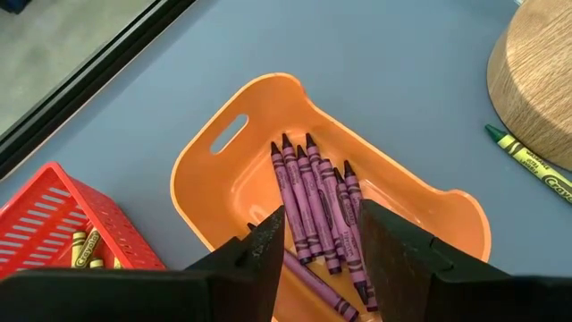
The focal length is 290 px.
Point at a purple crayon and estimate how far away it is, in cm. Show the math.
Location: (320, 220)
Endpoints: (300, 145), (337, 273)
Apparent span = sqrt((337 - 300)**2 + (273 - 145)**2) = 133 px
Physical span ~ 9.0 cm
Distance = focal length * physical span / apparent span = 290 * 9.0 / 133 = 19.6 cm
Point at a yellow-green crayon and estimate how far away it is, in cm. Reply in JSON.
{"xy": [555, 180], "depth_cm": 17.2}
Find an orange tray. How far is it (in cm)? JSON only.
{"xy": [225, 193], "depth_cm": 21.7}
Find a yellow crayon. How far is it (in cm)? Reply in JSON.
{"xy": [86, 253], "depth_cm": 22.4}
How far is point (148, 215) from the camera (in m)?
0.237
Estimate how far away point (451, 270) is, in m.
0.058
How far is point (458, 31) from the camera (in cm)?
22.4
